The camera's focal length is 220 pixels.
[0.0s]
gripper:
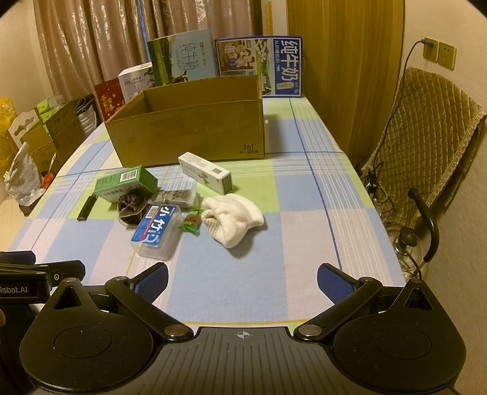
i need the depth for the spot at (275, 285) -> 26.5 centimetres from the camera.
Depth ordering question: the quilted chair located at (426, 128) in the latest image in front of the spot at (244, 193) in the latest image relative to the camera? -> nope
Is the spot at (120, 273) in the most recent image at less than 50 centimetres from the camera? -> yep
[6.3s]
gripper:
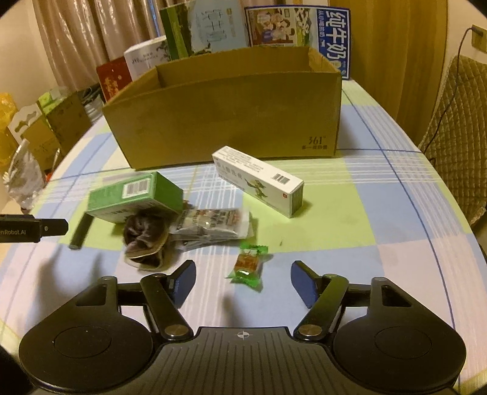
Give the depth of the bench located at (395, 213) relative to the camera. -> The depth is 22.8 centimetres.
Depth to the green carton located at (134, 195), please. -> It's roughly 21.0 centimetres from the lens.
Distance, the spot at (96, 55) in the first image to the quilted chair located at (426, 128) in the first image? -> Roughly 201.0 centimetres in a straight line.
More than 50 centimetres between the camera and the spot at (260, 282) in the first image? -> nope
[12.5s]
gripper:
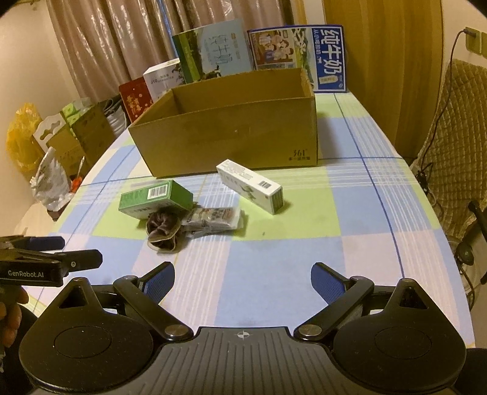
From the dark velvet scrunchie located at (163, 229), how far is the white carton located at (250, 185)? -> Estimated: 13.5 centimetres.
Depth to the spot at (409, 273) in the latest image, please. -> The camera is 21.1 centimetres from the spot at (409, 273) in the latest image.
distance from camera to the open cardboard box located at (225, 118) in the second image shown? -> 27.4 centimetres, roughly.
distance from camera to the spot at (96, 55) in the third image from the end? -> The depth is 114.1 centimetres.
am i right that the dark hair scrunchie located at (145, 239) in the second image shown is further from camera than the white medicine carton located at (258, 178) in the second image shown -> nope
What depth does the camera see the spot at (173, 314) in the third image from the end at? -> Close to 24.6 centimetres.
